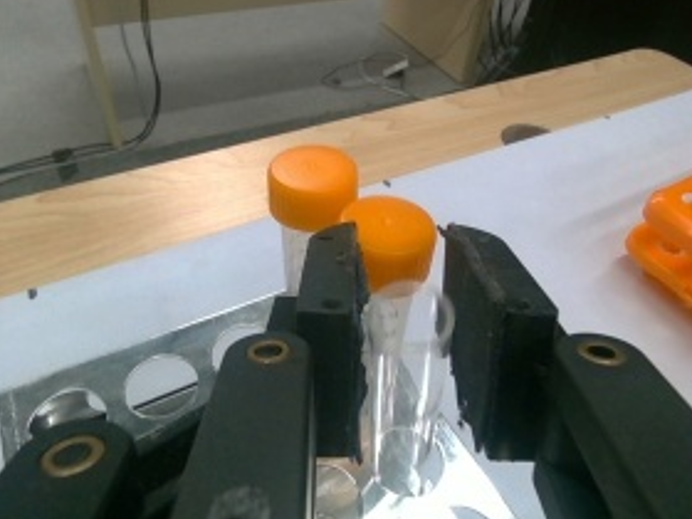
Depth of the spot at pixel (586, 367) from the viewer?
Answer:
around 0.068 metres
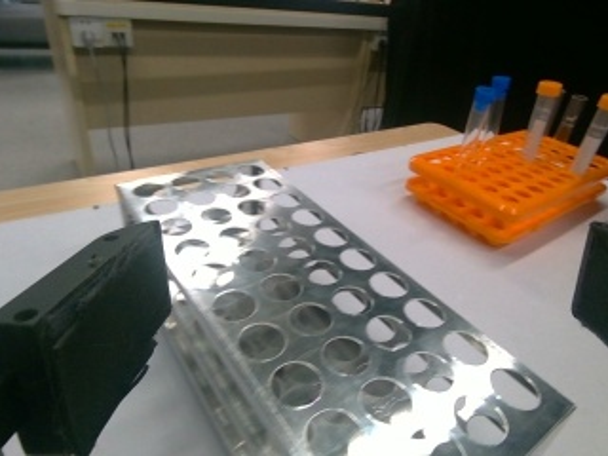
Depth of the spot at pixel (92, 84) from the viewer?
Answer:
around 1.385 metres
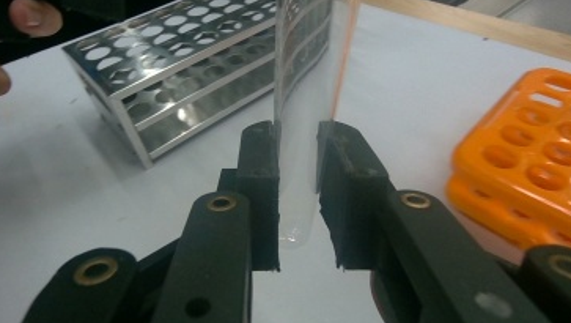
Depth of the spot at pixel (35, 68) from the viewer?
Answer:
around 0.395 metres
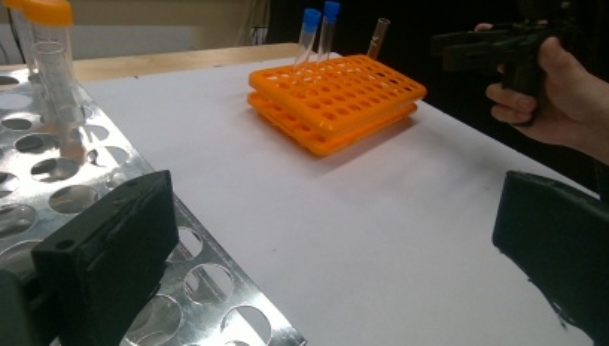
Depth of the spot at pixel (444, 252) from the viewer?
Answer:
around 0.285 metres
